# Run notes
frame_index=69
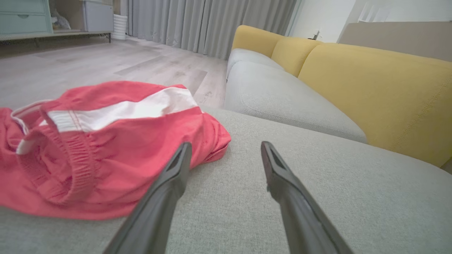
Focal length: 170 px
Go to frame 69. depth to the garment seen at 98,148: 15.1 centimetres.
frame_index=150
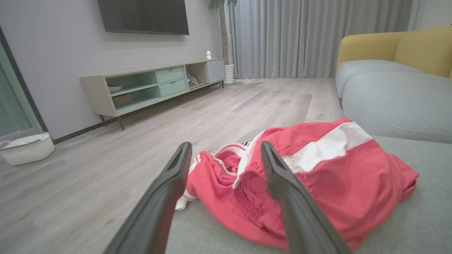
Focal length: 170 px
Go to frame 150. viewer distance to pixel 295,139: 21.8 centimetres.
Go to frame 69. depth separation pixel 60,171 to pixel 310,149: 20.3 centimetres.
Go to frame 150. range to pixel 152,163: 109.4 centimetres.
